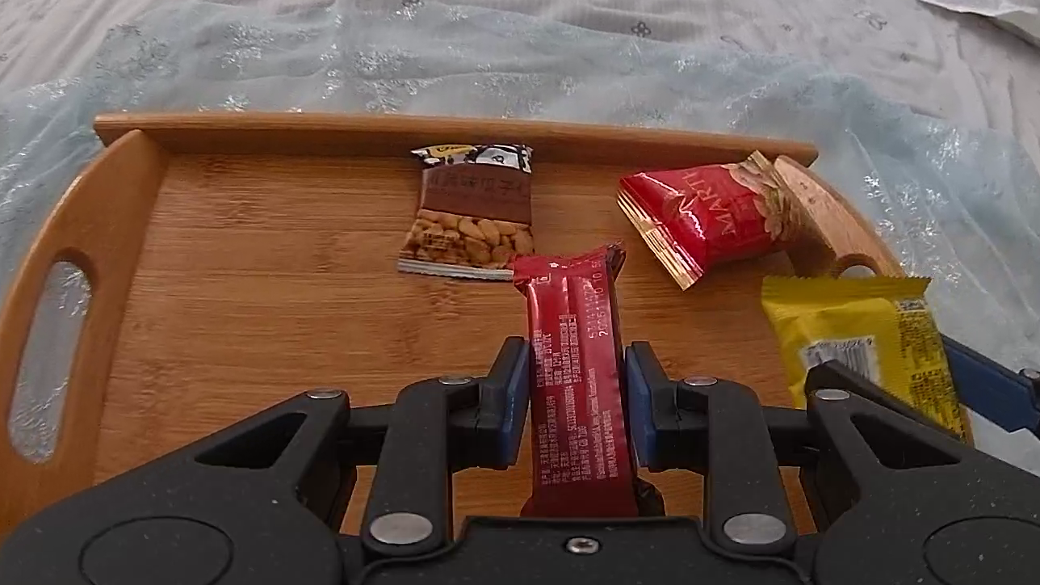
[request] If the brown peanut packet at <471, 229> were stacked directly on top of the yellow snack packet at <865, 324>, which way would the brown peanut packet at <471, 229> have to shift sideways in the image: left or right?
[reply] right
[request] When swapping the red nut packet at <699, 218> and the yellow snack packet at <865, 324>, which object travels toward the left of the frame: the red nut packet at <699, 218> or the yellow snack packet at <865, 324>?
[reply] the yellow snack packet
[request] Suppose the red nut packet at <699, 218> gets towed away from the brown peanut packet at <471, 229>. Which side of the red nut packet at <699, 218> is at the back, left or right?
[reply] left
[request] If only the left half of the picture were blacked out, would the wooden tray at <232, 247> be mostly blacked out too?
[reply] yes
